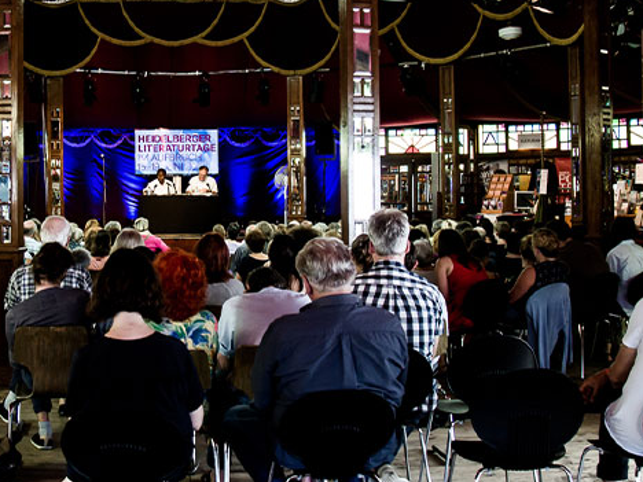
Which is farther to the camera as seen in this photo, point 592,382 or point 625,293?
point 625,293

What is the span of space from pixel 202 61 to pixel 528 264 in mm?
12115

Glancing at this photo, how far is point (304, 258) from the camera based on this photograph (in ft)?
11.7

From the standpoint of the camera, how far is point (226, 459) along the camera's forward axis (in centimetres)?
436

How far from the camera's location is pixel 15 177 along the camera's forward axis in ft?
23.7

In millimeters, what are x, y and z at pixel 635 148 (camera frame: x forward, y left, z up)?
(18530, -5778, 1782)

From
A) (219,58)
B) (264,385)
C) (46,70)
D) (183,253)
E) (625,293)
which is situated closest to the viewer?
(264,385)

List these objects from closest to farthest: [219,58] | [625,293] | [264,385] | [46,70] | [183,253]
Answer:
[264,385]
[183,253]
[625,293]
[46,70]
[219,58]

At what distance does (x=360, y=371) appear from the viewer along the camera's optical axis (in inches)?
139

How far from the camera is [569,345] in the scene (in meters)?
6.70

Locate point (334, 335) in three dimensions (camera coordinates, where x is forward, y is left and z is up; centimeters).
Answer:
(347, -4, -34)

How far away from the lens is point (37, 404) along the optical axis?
15.2 feet

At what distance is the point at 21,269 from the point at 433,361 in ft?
7.77

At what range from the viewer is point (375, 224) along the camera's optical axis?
439cm

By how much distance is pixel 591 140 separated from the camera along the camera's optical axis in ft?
33.2

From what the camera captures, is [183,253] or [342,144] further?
[342,144]

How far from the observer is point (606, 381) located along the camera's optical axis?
452cm

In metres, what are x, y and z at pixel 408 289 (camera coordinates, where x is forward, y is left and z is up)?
(4.27, -0.37, -0.20)

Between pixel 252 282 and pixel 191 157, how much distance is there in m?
13.6

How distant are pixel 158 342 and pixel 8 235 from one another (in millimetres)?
4342

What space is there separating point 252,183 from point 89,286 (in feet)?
43.1

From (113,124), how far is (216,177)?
2.29 metres
